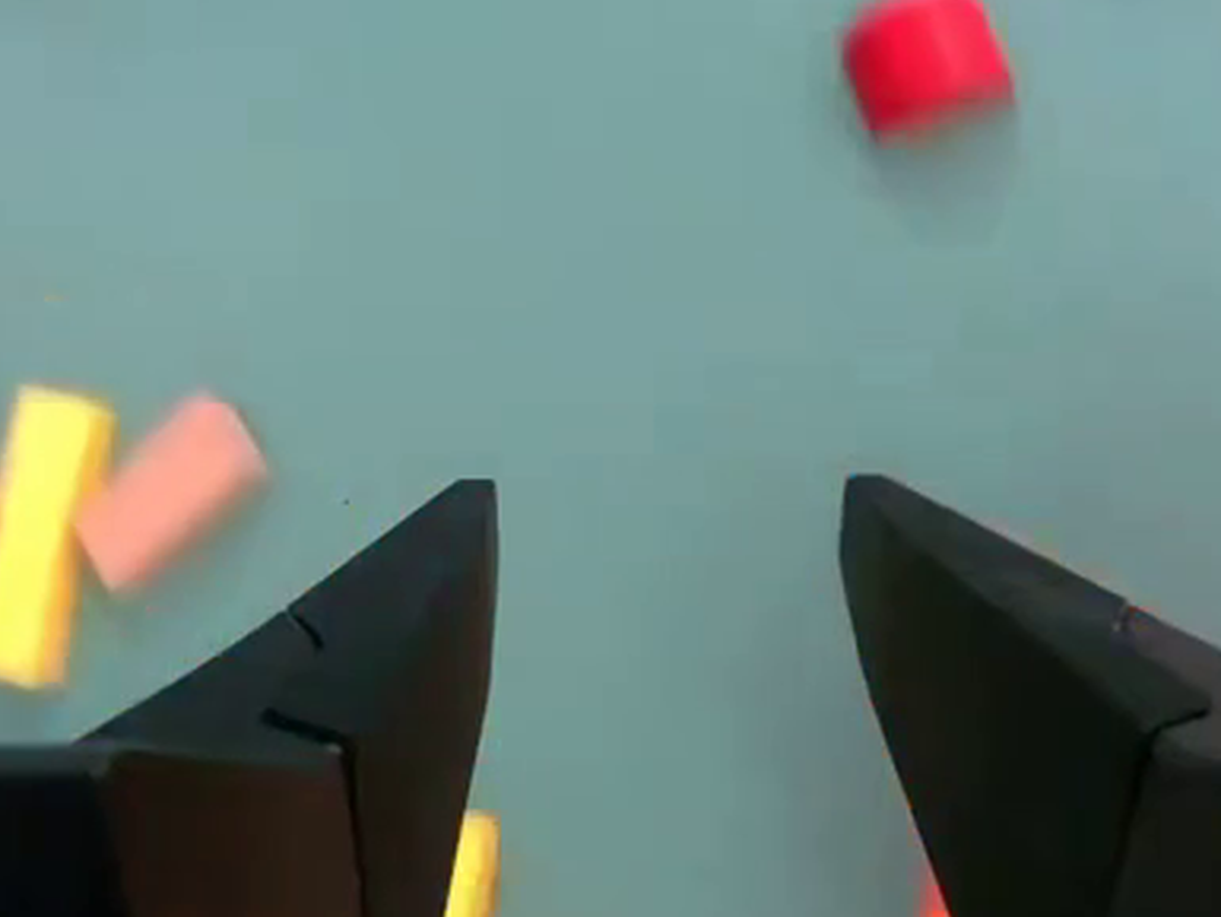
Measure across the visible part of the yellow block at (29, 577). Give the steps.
Physical size: about 9.3 cm
Opposite edges: (9, 680), (66, 394)
Size in the image = sqrt((66 - 9)^2 + (680 - 394)^2) = 292 px
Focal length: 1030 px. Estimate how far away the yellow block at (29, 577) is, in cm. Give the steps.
Depth = focal length * physical size / size in the image = 1030 * 9.3 / 292 = 32.8 cm
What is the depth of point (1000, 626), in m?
0.075
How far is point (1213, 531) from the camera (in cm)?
23.9
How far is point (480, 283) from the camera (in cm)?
31.1
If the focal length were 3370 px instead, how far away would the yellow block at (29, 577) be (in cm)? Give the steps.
Depth = focal length * physical size / size in the image = 3370 * 9.3 / 292 = 107.3 cm
